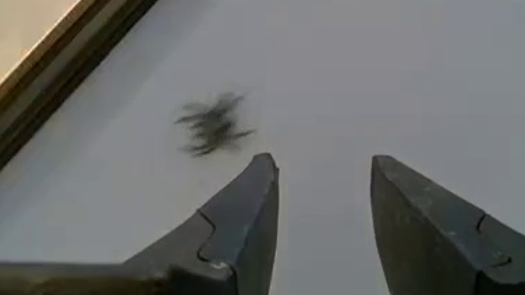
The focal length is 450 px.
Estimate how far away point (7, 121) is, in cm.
21.9
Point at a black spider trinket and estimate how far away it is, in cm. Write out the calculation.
Location: (213, 127)
Endpoints: (207, 103), (220, 149)
Size in pixels = sqrt((220 - 207)^2 + (149 - 103)^2) = 48 px
True size ≈ 2.3 cm
Depth = focal length * true size / size in pixels = 450 * 2.3 / 48 = 21.6 cm
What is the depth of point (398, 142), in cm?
20.4
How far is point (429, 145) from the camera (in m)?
0.202
